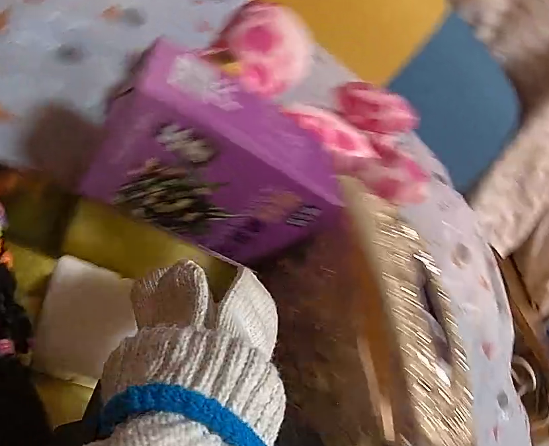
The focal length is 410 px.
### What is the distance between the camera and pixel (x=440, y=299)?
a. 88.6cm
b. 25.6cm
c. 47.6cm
b

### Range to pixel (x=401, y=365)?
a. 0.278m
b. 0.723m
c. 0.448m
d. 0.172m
d

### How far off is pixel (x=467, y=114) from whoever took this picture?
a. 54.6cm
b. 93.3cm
b

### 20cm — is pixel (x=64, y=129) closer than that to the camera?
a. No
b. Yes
a

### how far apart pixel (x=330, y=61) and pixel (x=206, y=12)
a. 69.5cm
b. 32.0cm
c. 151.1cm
b

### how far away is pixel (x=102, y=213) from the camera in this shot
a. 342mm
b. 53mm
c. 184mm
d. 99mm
c

